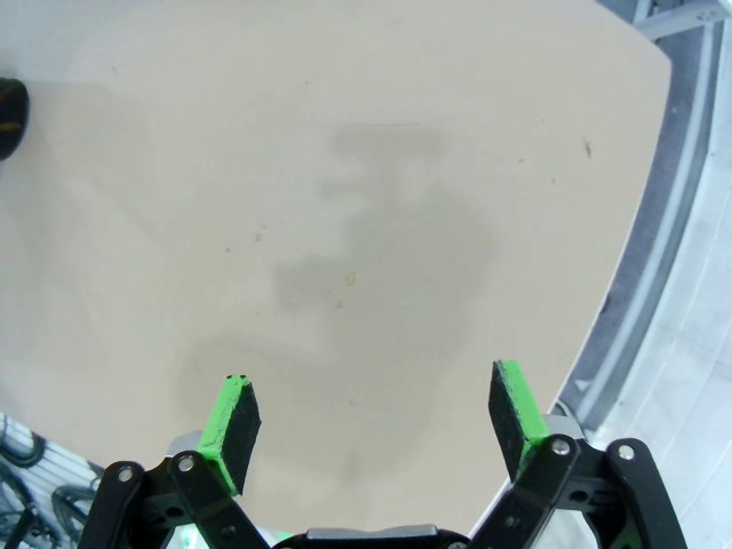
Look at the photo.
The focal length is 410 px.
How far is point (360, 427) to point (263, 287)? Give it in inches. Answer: 6.0
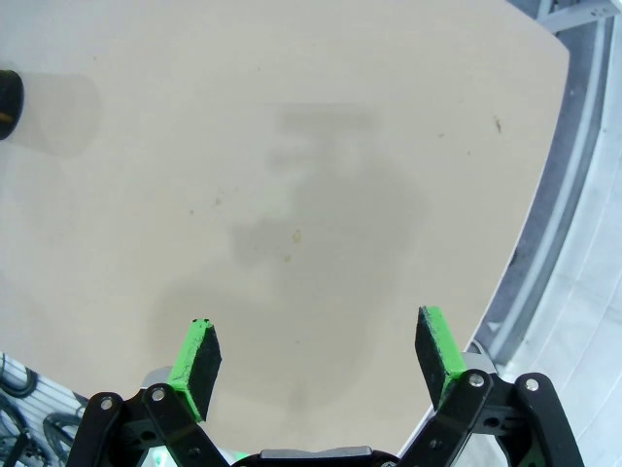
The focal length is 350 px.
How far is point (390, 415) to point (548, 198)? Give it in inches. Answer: 47.5
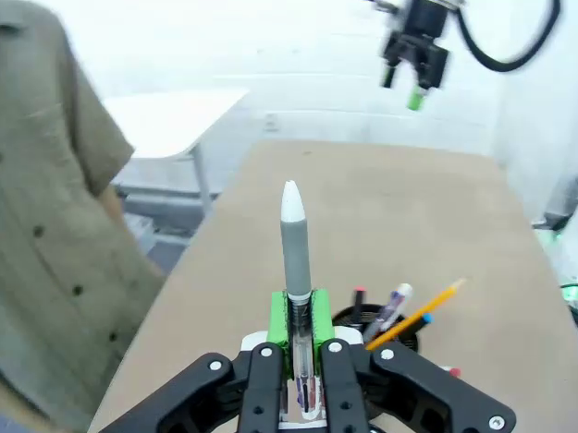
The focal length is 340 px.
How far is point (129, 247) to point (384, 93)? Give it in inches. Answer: 53.8
